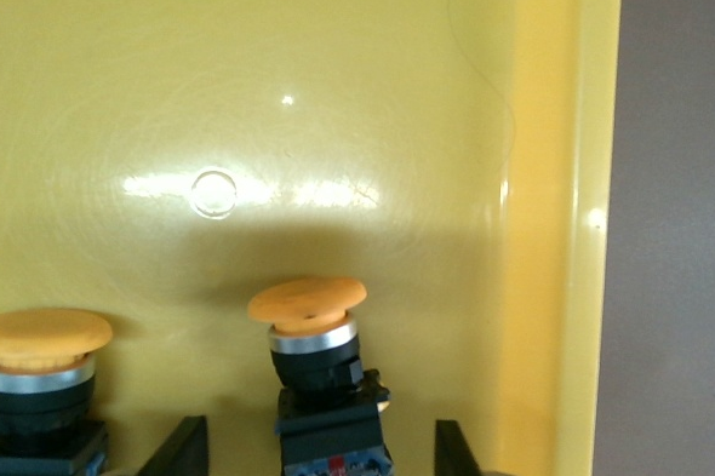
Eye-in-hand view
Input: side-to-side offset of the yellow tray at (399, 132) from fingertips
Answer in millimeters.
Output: right by 27
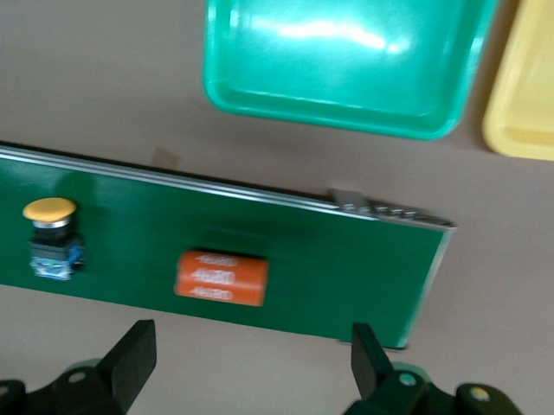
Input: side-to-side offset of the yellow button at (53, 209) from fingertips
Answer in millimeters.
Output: left by 202
